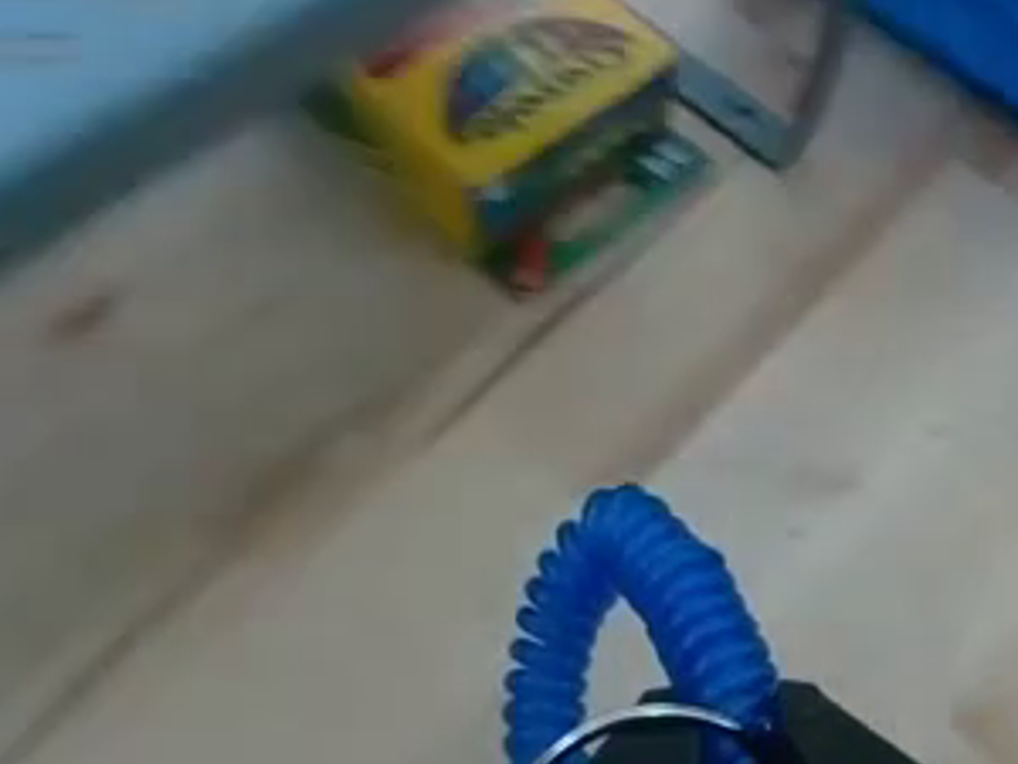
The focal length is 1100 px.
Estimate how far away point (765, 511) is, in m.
0.260
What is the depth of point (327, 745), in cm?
22.6
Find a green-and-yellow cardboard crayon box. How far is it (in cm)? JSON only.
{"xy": [514, 86], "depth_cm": 26.9}
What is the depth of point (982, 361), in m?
0.286
